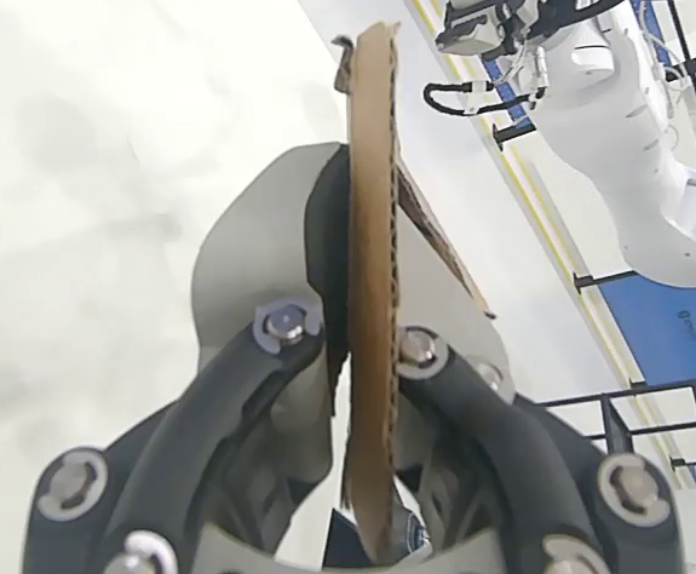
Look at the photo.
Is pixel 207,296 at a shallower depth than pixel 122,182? Yes
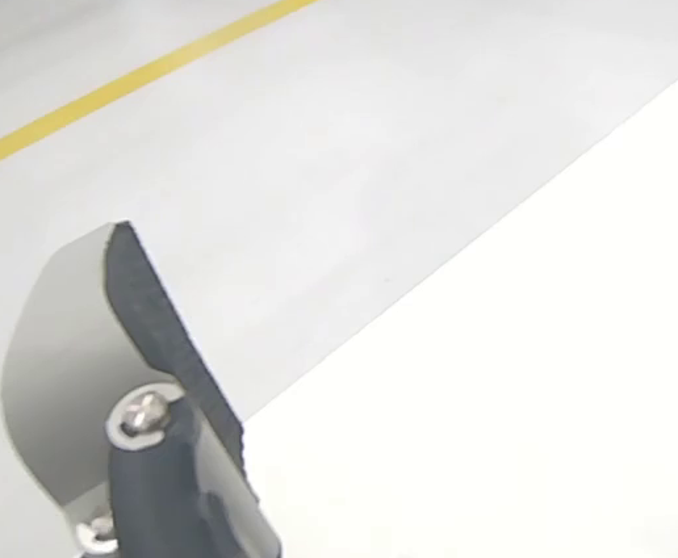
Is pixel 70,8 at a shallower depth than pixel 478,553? No
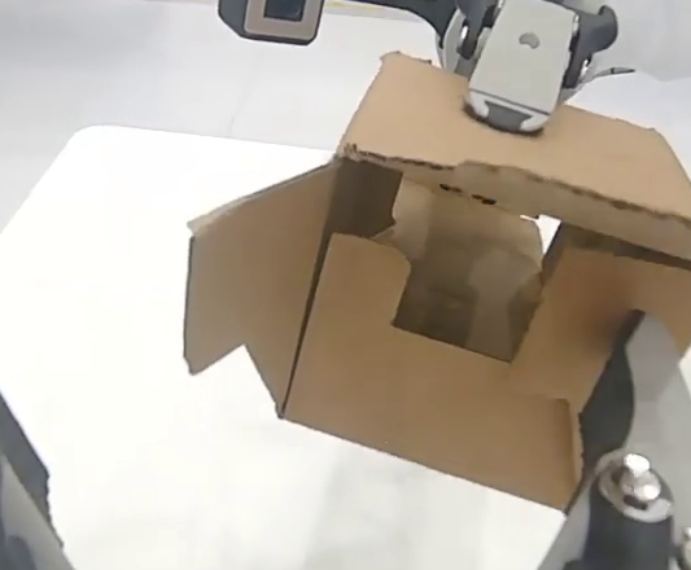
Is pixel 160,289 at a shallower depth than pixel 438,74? No
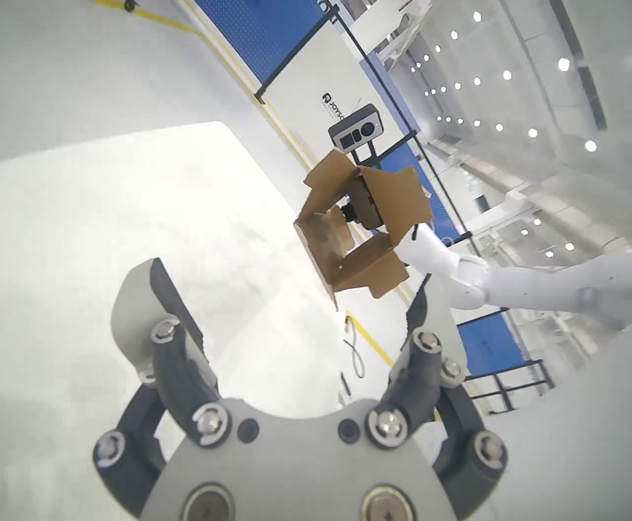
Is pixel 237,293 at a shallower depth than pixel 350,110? Yes
